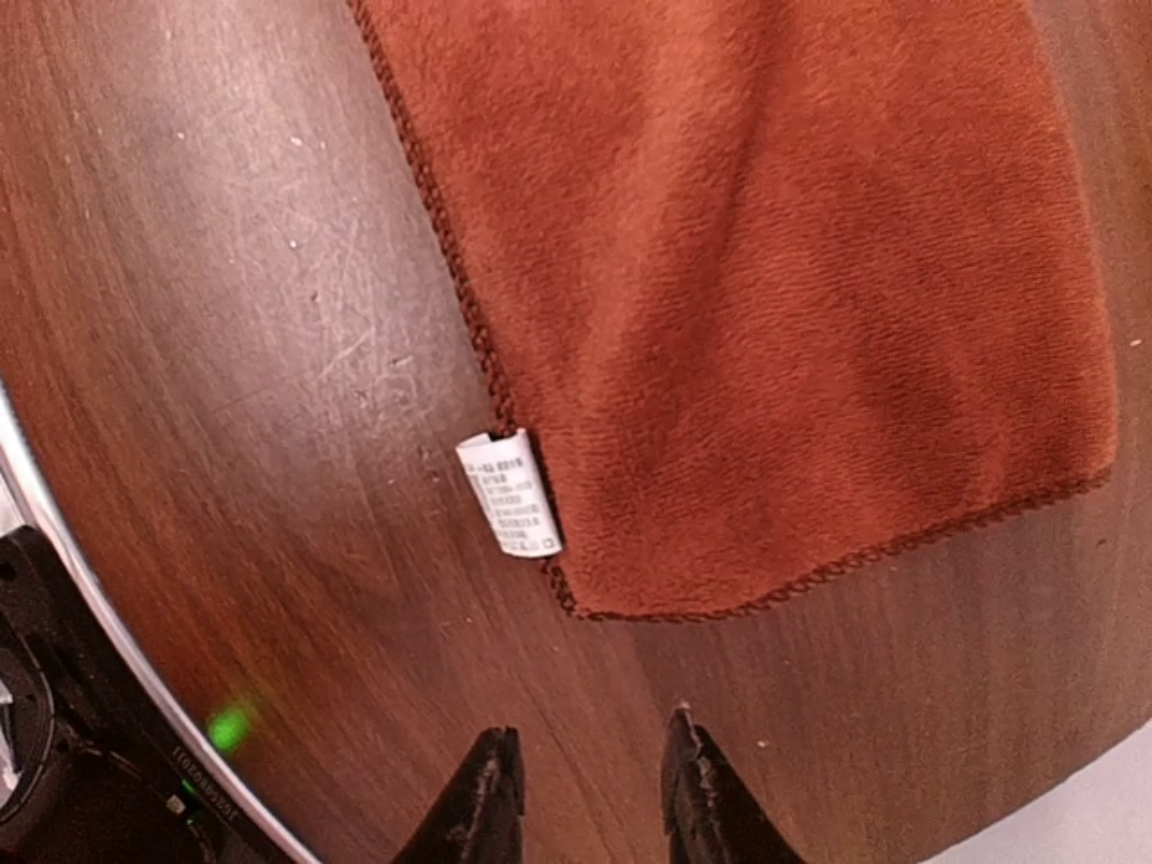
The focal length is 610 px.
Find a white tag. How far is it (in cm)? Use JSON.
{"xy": [501, 468], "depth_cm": 12.2}
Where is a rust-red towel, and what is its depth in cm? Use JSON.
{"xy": [765, 242], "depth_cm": 11.5}
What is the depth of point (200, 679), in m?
0.142
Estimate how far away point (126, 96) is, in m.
0.102
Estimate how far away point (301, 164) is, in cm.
10.9
